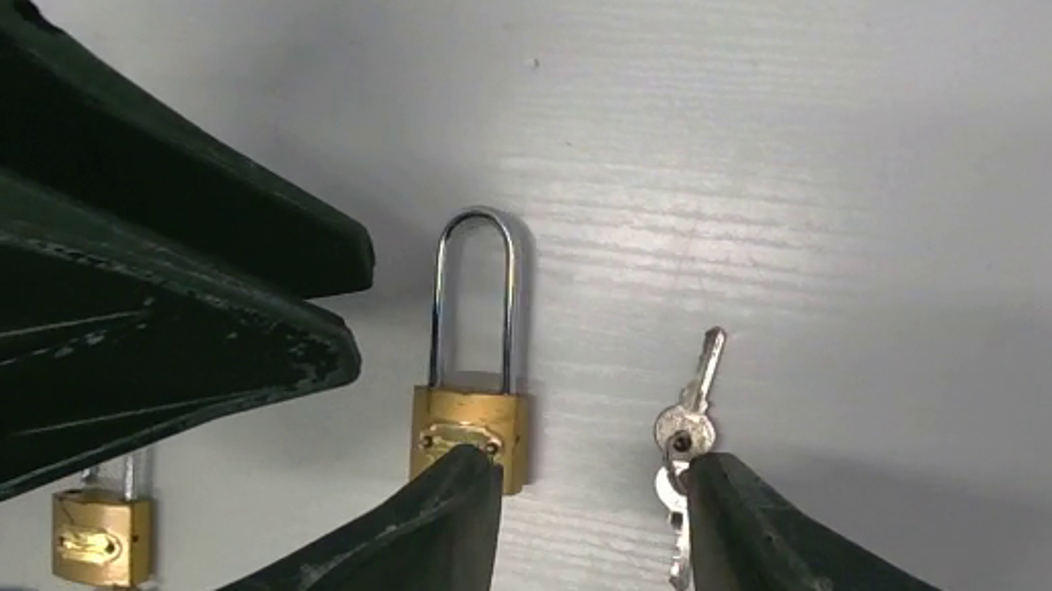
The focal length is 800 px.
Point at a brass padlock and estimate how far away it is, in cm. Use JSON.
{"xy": [100, 522], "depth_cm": 23.8}
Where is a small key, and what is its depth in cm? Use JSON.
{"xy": [684, 431], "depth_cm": 20.4}
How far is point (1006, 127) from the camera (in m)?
0.18
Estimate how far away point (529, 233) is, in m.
0.21
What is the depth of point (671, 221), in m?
0.20
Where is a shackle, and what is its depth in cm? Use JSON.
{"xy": [467, 217], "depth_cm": 21.5}
